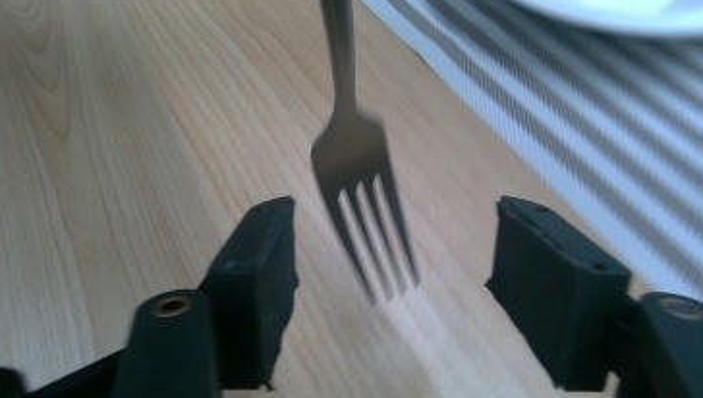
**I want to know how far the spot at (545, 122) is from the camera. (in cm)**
approx. 22.0 centimetres

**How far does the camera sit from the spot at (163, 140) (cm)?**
approx. 22.1 centimetres

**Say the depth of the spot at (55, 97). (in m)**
approx. 0.241 metres

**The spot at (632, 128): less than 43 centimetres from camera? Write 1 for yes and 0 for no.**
1

